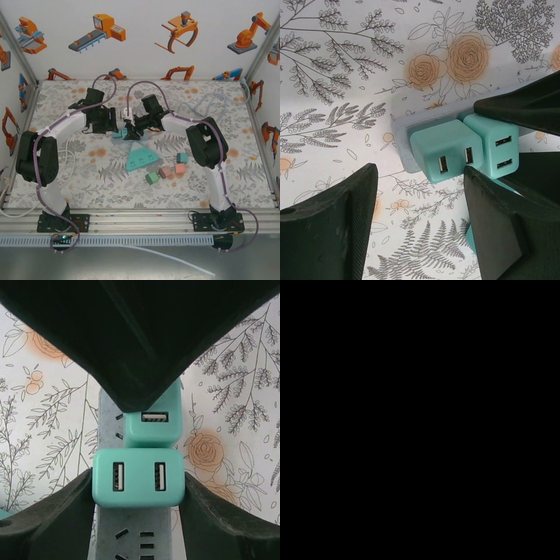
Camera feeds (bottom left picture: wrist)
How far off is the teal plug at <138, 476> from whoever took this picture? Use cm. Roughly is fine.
11

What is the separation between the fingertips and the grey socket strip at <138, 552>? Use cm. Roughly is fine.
4

